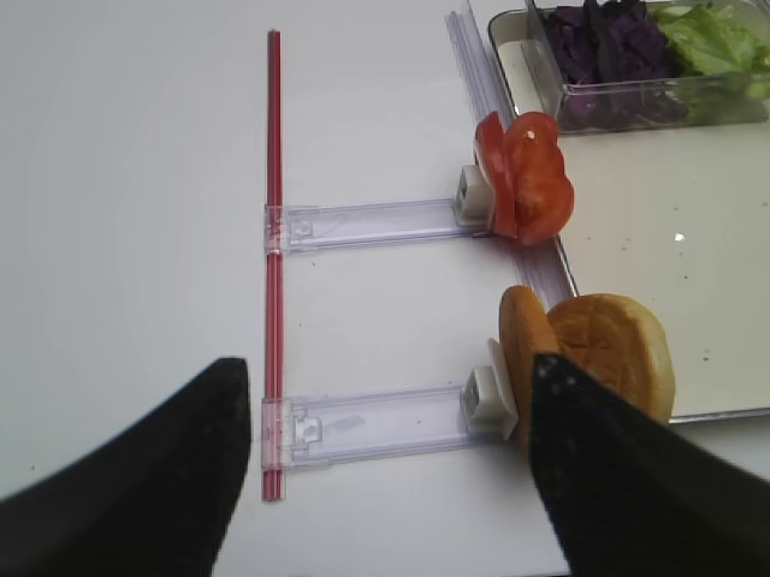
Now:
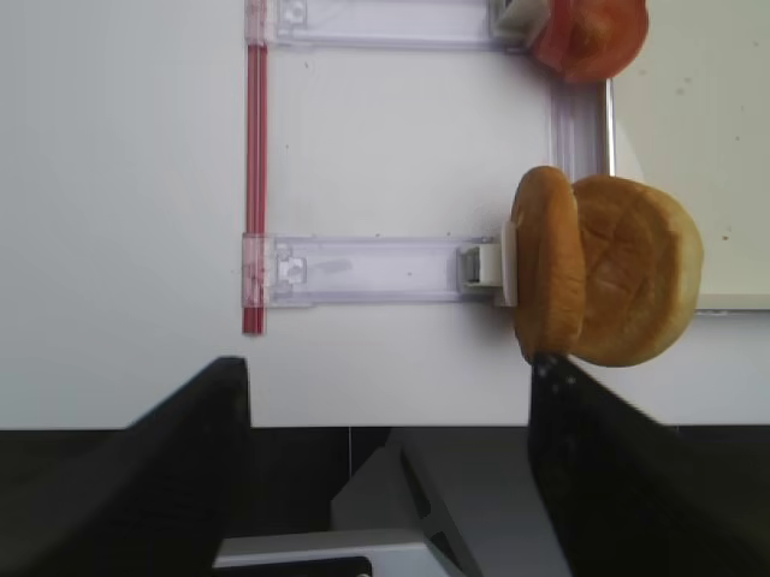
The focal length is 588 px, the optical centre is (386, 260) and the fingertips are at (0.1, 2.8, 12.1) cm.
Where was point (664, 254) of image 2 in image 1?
[631, 338]
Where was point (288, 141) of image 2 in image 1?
[301, 321]
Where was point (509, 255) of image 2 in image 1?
[501, 373]
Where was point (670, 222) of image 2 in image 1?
[626, 311]
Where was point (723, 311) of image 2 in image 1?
[721, 414]
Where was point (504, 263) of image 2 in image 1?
[498, 381]
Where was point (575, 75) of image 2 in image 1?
[529, 238]
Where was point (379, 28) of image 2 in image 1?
[370, 231]
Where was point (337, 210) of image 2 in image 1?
[346, 372]
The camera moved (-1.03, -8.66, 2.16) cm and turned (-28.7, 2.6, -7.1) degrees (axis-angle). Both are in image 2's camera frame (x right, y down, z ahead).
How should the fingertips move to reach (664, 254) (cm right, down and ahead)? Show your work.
Match in image 1: (631, 338)
Lens distortion: small
Corrected for the turn = (631, 338) rotated by (28.7, -2.6, 7.1) degrees = (618, 65)
Disparity in y = 65 - 254 = -189 px
Pixels from centre = 65 - 260 = -195 px
Depth = (focal length * move down - pixels from centre * move ahead) / disparity = (588 * (-8.66) - (-195) * 2.16) / (-189) = (-5092.08 - (-421.2)) / (-189) = -4670.88 / (-189) = 24.7 cm
Right of the camera = (x - centre x) * depth / focal length = (664 - 386) * 24.7 / 588 = 11.7 cm
Down from the camera = (y - centre y) * depth / focal length = (254 - 260) * 24.7 / 588 = -0.3 cm
From the fingertips = (right, down, depth) - fingertips = (11.7, -0.3, 24.7) - (0.1, 2.8, 12.1) = (11.6, -3.1, 12.6) cm
Is that point where the fingertips would close? no
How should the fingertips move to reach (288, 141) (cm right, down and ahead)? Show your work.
Match in image 1: (301, 321)
Lens distortion: small
Corrected for the turn = (301, 321) rotated by (28.7, -2.6, 7.1) degrees = (277, -1)
Disparity in y = -1 - 141 = -142 px
Pixels from centre = -1 - 260 = -261 px
Depth = (focal length * move down - pixels from centre * move ahead) / disparity = (588 * (-8.66) - (-261) * 2.16) / (-142) = (-5092.08 - (-563.76)) / (-142) = -4528.32 / (-142) = 31.9 cm
Right of the camera = (x - centre x) * depth / focal length = (288 - 386) * 31.9 / 588 = -5.3 cm
Down from the camera = (y - centre y) * depth / focal length = (141 - 260) * 31.9 / 588 = -6.5 cm
From the fingertips = (right, down, depth) - fingertips = (-5.3, -6.5, 31.9) - (0.1, 2.8, 12.1) = (-5.4, -9.3, 19.8) cm
Is that point where the fingertips would close? no
